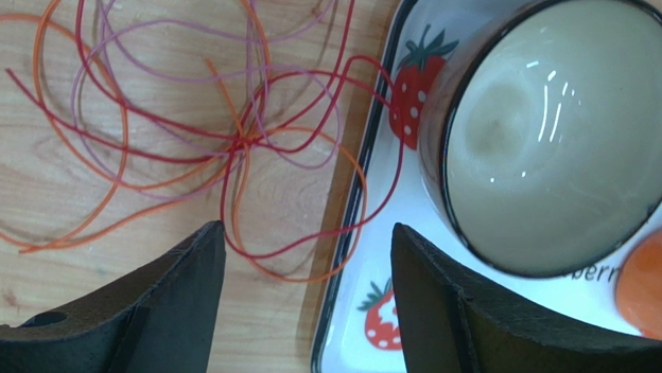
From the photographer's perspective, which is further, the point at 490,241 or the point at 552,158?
the point at 552,158

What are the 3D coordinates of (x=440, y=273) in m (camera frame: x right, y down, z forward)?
(0.024, 0.019, 0.101)

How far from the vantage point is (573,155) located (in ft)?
0.823

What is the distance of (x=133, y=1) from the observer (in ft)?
0.651

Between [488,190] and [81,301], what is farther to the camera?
[488,190]

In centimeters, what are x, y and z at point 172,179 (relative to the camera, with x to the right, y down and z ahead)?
(-7.8, -0.3, 22.3)

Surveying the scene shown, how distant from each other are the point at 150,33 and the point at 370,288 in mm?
183

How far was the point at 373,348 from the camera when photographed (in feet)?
0.948

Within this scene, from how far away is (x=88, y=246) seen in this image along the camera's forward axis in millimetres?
224

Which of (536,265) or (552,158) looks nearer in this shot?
(536,265)

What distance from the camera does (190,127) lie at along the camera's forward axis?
0.727 ft

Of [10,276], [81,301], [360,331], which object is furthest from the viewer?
[360,331]

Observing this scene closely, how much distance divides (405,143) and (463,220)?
0.189 feet

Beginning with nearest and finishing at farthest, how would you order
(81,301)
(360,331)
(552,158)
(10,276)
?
(81,301) < (10,276) < (552,158) < (360,331)

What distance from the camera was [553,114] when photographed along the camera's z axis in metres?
0.253

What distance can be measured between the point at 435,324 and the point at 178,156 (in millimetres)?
166

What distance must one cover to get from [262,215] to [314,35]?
9.7 centimetres

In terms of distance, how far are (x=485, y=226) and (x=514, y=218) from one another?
0.024m

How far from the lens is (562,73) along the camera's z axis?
236mm

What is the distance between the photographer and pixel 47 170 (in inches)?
8.21

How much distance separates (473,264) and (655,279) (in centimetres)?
12.4

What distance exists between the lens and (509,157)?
262 millimetres

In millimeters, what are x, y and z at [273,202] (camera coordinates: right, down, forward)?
(-31, 9, 246)
